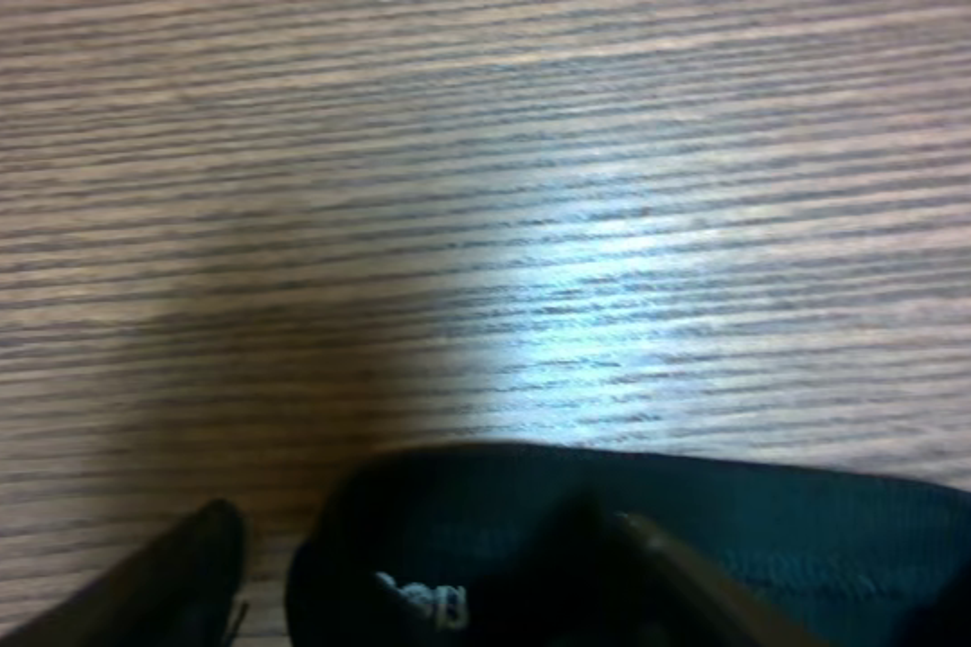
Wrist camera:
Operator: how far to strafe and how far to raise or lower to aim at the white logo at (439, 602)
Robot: Right by 0.3cm, down by 1.8cm.
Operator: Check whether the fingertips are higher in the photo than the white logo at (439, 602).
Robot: Yes.
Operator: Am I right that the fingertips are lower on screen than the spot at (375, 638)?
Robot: No.
